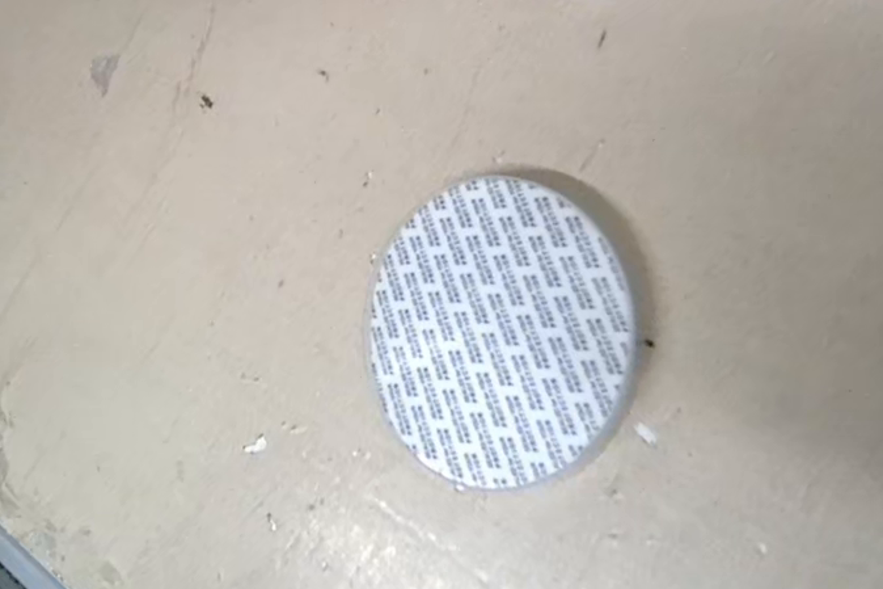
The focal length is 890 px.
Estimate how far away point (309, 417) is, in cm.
29.4
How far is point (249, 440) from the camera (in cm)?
30.5
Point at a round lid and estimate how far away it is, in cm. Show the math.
Location: (502, 316)
Edges: (369, 348), (635, 315)
Span in pixels = sqrt((635 - 369)^2 + (348 - 315)^2) = 268 px
Actual span ≈ 8.2 cm
Depth = focal length * actual span / span in pixels = 890 * 8.2 / 268 = 27.2 cm
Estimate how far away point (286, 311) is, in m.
0.307
